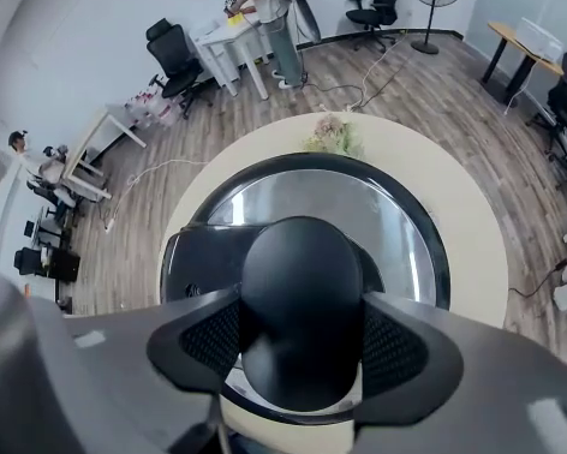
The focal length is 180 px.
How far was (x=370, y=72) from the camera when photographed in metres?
1.487

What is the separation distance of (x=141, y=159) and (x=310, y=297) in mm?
3230

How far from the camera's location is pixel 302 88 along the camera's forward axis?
1683 millimetres

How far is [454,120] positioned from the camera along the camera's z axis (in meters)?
1.080

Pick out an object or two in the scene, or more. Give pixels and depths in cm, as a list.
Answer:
- black knob (303, 266): 7.3 cm

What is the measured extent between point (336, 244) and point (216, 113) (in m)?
2.547

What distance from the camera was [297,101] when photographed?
163.7 cm

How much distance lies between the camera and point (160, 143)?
2.206 meters

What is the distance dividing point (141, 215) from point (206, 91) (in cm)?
202.8

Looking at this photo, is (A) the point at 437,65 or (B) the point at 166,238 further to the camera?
(A) the point at 437,65

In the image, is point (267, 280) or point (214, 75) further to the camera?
point (214, 75)

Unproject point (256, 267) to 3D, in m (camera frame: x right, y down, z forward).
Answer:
(-0.012, 0.017, 0.078)

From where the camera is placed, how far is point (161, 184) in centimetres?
191.2

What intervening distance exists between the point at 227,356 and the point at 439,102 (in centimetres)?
229.6

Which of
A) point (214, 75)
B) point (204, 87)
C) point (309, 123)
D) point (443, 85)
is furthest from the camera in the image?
point (204, 87)

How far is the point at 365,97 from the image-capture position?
1.400m

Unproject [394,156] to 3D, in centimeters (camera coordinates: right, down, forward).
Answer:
(30.6, -19.1, 42.1)

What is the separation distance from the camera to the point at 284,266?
7.5 centimetres
